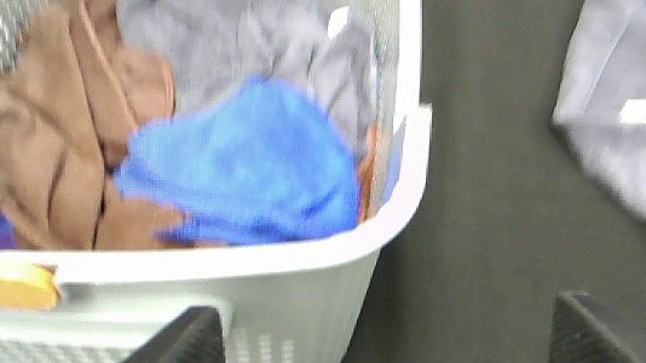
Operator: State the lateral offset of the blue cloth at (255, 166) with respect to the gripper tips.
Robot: 0.076 m to the left.
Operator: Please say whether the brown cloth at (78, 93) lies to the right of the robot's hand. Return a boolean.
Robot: False
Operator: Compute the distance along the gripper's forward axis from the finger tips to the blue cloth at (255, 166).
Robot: Around 0.258 m.
